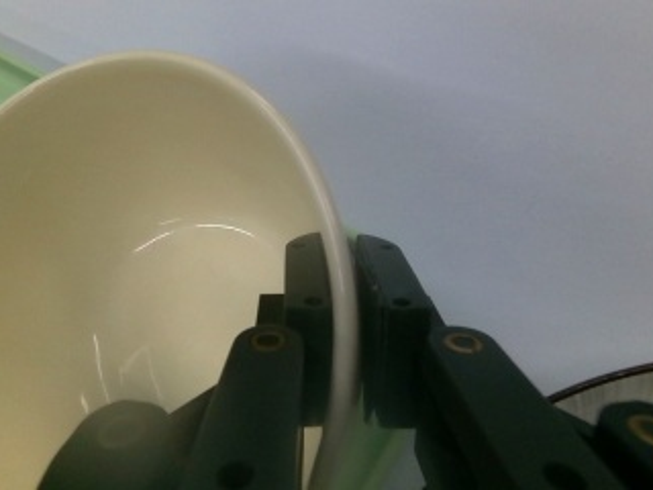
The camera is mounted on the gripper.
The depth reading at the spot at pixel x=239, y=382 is six centimetres.
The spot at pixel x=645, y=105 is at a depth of thirteen centimetres.
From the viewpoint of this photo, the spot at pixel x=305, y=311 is seven centimetres away.
